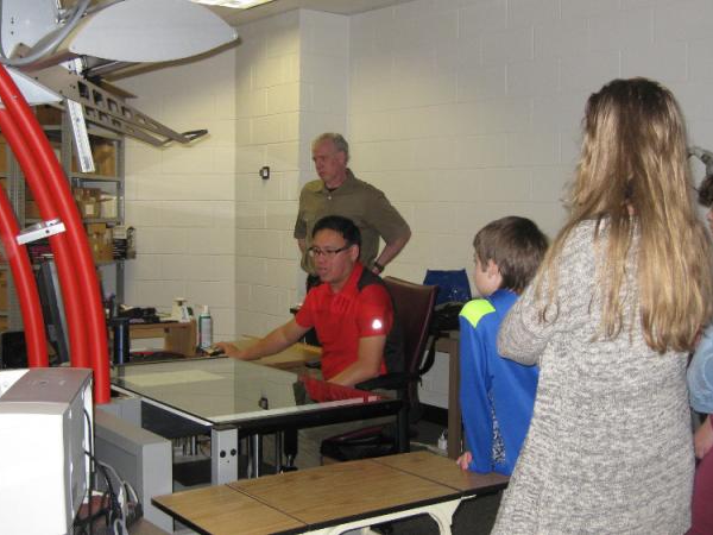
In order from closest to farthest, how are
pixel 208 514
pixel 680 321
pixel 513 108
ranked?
pixel 680 321
pixel 208 514
pixel 513 108

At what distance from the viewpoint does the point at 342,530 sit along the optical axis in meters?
1.83

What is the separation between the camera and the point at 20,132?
2.09 meters

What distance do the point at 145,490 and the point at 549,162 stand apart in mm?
3450

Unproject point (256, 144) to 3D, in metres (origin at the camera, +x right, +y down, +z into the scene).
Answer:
(-0.72, -0.88, 6.52)

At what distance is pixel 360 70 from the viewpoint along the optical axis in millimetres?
6148

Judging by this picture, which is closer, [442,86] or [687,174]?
[687,174]

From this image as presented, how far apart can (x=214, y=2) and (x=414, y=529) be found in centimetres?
371

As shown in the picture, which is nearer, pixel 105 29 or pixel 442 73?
pixel 105 29

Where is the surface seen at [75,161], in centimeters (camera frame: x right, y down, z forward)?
(-192, -73, 621)

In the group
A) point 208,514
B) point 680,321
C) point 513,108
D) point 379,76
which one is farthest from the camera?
point 379,76

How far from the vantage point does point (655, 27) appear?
4366 millimetres

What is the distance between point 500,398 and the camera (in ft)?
6.33

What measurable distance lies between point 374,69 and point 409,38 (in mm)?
371

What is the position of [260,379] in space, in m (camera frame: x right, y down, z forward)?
(-0.30, 0.36, 2.87)

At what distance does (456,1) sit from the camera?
5.40m

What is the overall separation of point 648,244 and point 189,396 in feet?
4.96

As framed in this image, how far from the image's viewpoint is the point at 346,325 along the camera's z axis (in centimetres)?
352

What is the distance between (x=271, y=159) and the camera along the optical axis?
20.9ft

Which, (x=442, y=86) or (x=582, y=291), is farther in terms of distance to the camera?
(x=442, y=86)

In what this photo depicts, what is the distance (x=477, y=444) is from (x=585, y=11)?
3282 millimetres

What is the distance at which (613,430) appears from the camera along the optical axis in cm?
150

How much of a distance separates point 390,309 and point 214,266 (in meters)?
3.58
